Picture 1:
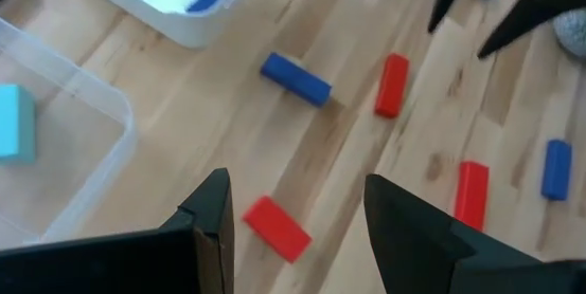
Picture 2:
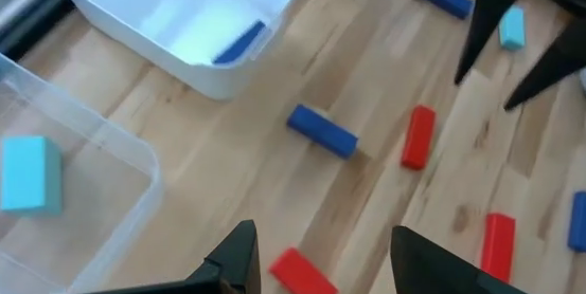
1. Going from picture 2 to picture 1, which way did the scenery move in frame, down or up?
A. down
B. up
B
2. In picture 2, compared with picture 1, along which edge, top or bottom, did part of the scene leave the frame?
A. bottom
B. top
A
